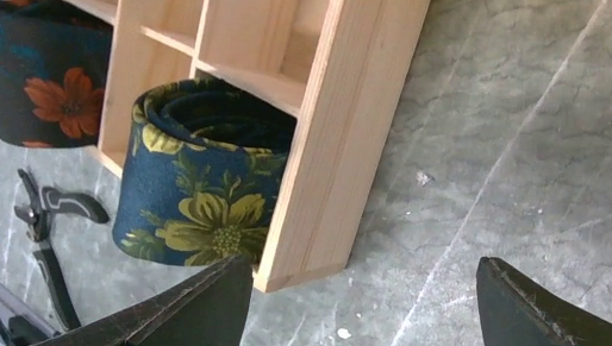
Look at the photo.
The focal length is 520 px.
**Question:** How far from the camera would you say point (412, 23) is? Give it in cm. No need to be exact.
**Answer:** I'd say 22 cm.

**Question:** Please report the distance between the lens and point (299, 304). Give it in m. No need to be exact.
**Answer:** That's 0.29 m.

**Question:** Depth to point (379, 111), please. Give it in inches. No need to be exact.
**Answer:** Somewhere near 9 in.

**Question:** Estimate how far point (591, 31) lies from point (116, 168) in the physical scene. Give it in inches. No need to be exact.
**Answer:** My estimate is 10 in.

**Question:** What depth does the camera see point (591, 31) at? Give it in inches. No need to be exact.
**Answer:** Around 7 in.

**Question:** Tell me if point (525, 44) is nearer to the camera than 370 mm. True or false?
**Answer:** True.

